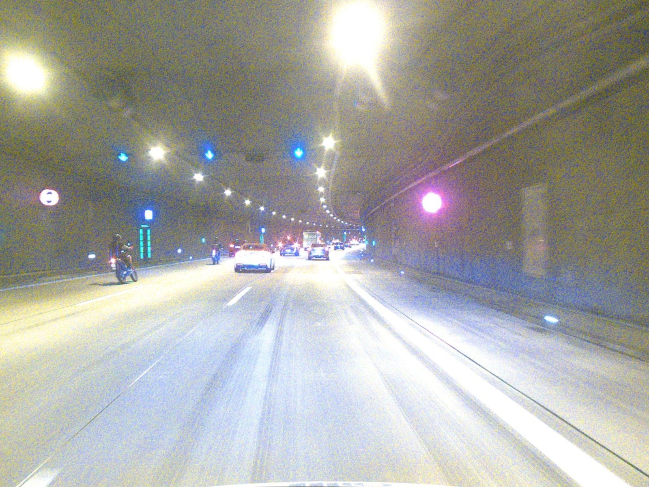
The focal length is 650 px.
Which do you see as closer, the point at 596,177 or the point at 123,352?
the point at 123,352

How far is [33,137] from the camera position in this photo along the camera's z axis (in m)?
23.3

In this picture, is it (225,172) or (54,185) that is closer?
(54,185)

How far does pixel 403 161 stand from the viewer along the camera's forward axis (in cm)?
3226

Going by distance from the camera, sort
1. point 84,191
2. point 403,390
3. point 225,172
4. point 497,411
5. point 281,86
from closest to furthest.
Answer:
point 497,411, point 403,390, point 281,86, point 84,191, point 225,172

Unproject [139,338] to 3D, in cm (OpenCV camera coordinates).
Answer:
(-287, 140, 1009)

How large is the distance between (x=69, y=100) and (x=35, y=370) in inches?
559

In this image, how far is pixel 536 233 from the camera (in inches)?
618

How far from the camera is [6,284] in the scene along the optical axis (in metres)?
20.6

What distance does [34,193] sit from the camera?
25.3m

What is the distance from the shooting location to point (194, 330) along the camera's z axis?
1102cm

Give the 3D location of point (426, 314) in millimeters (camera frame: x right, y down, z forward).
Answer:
(2201, 1465, 14193)

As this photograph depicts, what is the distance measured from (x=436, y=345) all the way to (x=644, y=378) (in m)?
2.96

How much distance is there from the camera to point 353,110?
2175cm

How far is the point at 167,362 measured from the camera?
8.10 m

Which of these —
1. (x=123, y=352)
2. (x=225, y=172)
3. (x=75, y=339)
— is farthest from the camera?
(x=225, y=172)

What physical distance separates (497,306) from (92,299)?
32.6 feet

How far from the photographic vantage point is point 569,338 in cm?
1093

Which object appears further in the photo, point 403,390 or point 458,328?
point 458,328

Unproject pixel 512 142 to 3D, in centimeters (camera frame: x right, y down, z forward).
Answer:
(493, -252, 1729)

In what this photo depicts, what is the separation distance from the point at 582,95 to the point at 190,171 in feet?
81.0

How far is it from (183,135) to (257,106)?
421 cm

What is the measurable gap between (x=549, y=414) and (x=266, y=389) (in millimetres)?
2763
